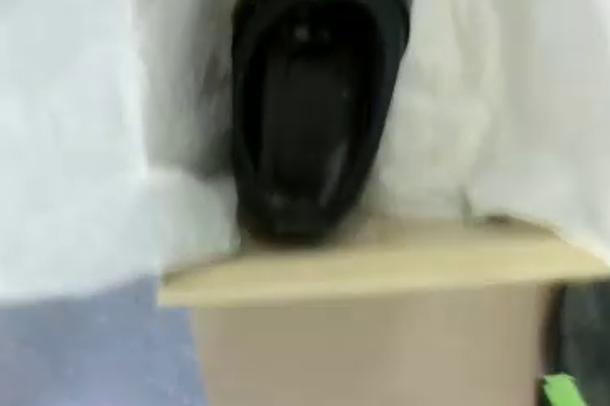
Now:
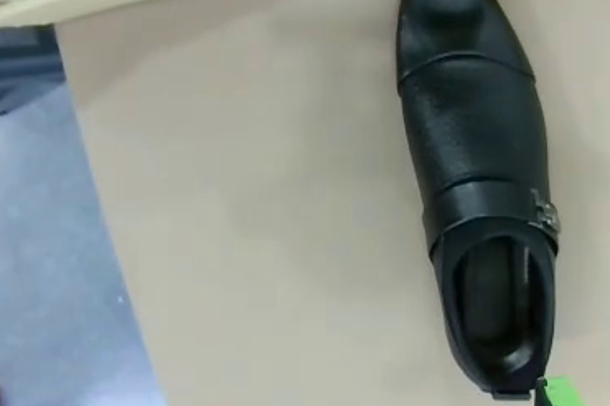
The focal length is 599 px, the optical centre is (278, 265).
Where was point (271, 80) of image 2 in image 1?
[423, 316]
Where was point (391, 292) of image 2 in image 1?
out of view
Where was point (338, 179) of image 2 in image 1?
[468, 405]
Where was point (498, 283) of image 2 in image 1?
out of view
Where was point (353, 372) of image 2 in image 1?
out of view
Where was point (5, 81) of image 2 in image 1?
out of view
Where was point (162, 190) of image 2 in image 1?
out of view
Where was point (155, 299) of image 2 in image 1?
out of view
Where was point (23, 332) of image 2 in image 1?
out of view
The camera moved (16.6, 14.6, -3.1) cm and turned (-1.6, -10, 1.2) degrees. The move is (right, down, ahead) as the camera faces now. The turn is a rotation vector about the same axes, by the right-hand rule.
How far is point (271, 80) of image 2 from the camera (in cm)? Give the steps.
In image 1: (423, 316)
Lens distortion: too large to triangulate
Depth ~ 39.3 cm
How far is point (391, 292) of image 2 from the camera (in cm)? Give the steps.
In image 1: out of view, so can't triangulate
Depth ~ 43.7 cm
